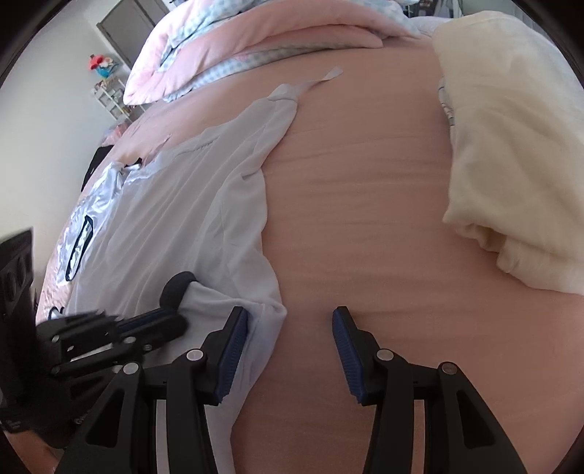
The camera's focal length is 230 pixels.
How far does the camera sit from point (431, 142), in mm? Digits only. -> 124
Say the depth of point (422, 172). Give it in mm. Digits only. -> 116
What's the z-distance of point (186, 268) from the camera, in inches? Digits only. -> 5.5
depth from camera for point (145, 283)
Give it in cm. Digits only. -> 15.0
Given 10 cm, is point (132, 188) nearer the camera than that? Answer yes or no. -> No
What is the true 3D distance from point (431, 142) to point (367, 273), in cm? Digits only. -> 11.3
